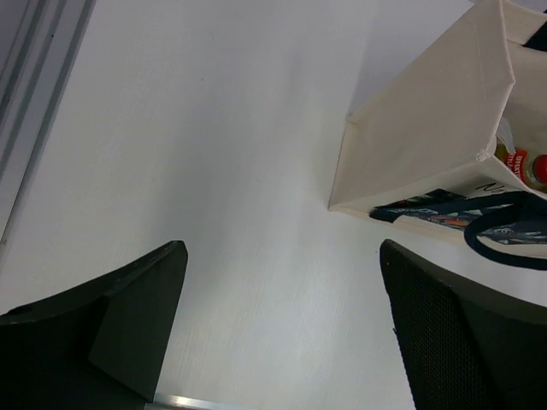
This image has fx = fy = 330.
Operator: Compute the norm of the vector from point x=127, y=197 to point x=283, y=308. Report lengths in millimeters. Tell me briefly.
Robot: distance from point x=127, y=197 to point x=283, y=308 is roughly 257 millimeters
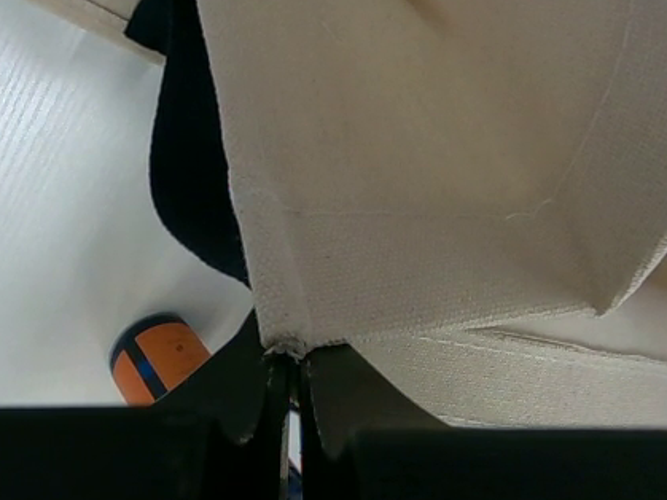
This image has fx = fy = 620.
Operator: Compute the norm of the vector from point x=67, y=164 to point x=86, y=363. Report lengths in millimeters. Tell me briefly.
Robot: distance from point x=67, y=164 to point x=86, y=363 is roughly 133 millimeters
